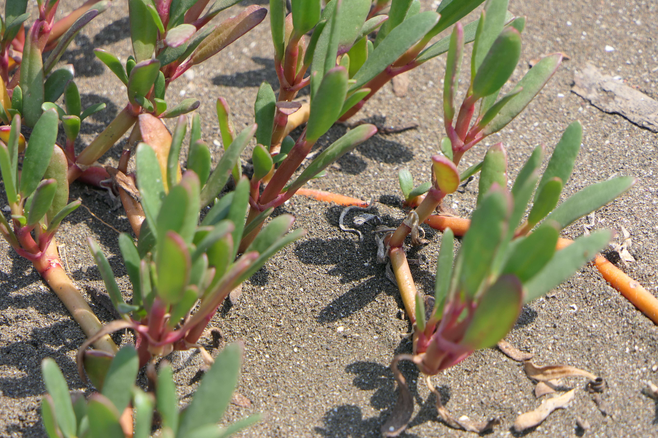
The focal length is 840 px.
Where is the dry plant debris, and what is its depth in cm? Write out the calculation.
Position in the image: (542, 411)
Edge pixels: (514, 429), (575, 391)
Span in pixels = √((575 - 514)² + (429 - 391)²) = 72 px
True span ≈ 2.4 cm
Depth = focal length · true span / span in pixels = 840 · 2.4 / 72 = 28.0 cm
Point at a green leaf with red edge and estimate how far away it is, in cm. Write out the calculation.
Position in the image: (483, 241)
Edge pixels: (464, 295), (501, 187)
Span in pixels = √((501 - 464)² + (295 - 187)²) = 114 px
True span ≈ 3.0 cm
Depth = focal length · true span / span in pixels = 840 · 3.0 / 114 = 22.1 cm
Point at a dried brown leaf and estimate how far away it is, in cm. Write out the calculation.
Position in the image: (554, 372)
Edge pixels: (525, 369), (595, 375)
Span in pixels = √((595 - 525)² + (375 - 369)²) = 70 px
True span ≈ 2.4 cm
Depth = focal length · true span / span in pixels = 840 · 2.4 / 70 = 28.8 cm
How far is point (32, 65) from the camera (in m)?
0.321
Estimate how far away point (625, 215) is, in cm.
34.7
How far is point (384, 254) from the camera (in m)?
0.326
